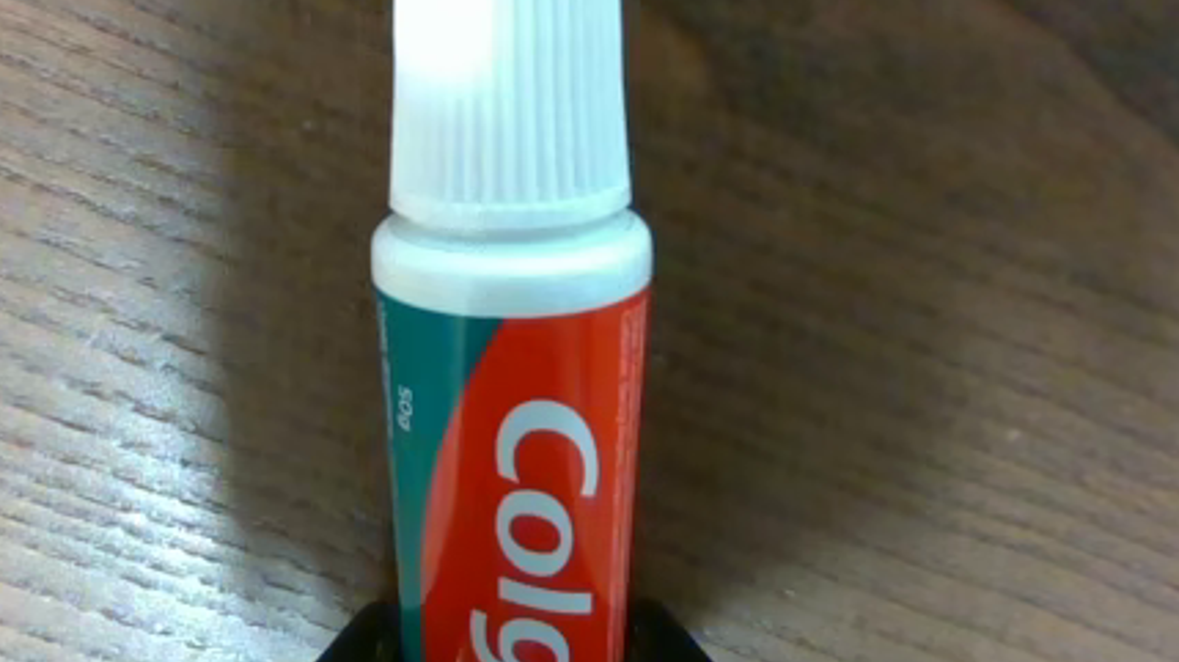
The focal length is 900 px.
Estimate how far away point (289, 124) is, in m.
0.080
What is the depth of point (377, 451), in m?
0.090
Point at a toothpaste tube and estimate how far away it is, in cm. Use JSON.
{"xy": [515, 243], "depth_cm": 6.1}
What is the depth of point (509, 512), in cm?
6.6
